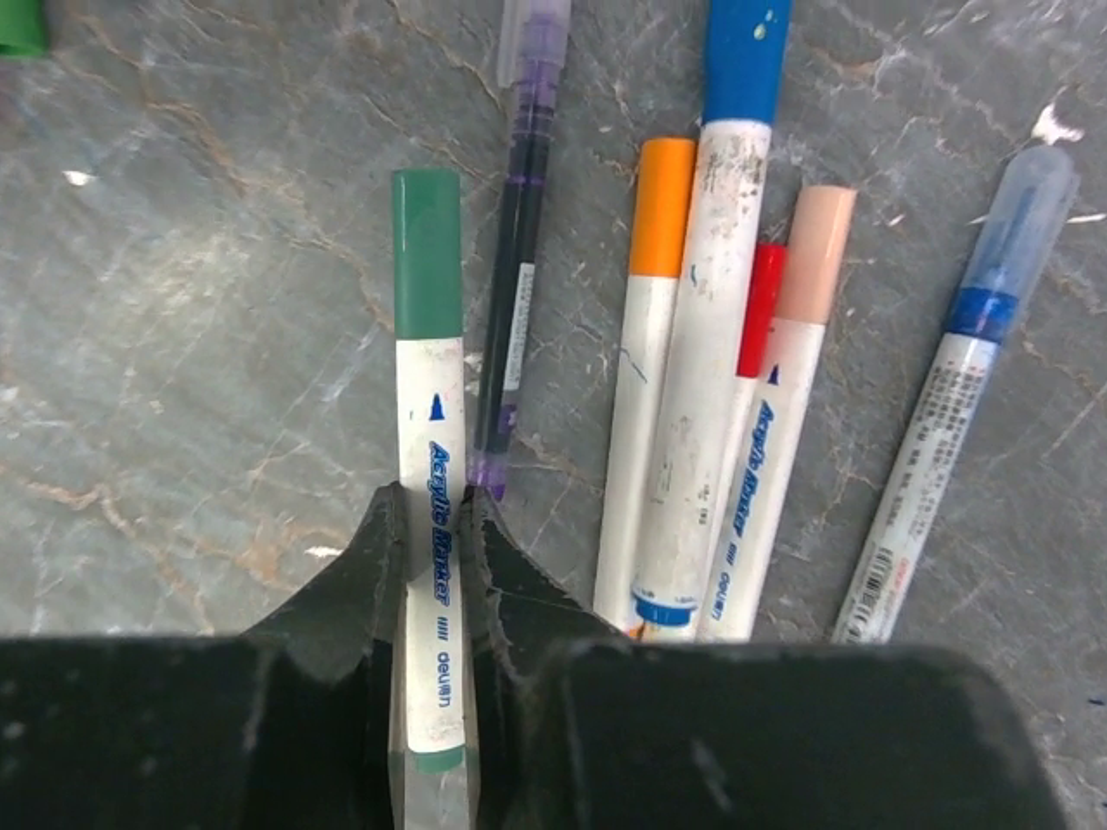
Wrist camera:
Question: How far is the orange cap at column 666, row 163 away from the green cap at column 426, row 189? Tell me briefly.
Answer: About 0.064 metres, straight-line.

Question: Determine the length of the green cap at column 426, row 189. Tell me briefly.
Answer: Estimated 0.029 metres.

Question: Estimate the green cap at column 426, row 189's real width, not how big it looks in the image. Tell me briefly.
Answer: 0.011 metres, roughly.

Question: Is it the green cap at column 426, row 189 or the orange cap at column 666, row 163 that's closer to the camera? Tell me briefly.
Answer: The green cap is closest.

